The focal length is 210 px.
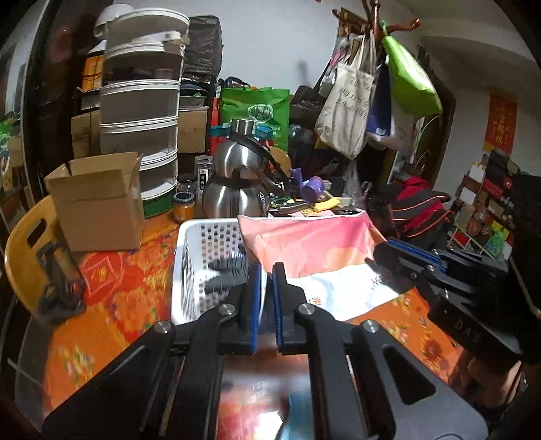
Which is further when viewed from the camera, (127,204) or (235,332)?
(127,204)

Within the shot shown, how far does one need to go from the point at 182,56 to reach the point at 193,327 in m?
0.624

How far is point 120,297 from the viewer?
0.995 feet

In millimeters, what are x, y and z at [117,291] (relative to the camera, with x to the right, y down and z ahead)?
(-287, 150, 312)

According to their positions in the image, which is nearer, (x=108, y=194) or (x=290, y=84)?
(x=108, y=194)

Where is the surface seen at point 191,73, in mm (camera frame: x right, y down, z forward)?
(-339, -647, 757)

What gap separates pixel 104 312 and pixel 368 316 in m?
0.509

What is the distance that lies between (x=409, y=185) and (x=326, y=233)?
0.898 meters

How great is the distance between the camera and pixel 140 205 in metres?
0.450

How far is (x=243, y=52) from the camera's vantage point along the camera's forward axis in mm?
1049

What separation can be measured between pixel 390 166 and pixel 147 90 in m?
2.303

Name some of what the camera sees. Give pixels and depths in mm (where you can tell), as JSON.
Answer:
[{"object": "orange-red flowered cloth", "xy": [118, 298], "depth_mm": 300}, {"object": "cardboard box", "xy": [98, 200], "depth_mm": 323}, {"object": "yellow chair", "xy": [24, 250]}, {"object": "white perforated basket", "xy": [189, 271]}, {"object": "dark folded cloth", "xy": [227, 274], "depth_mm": 308}, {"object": "coat rack", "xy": [376, 21]}]

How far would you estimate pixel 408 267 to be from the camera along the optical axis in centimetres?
11.6

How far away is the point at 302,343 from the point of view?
0.216 ft

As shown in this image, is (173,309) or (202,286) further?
(202,286)

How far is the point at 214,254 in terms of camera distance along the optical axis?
1.268ft

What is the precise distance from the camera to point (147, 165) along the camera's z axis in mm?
462

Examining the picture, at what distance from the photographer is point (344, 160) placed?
95.0 centimetres
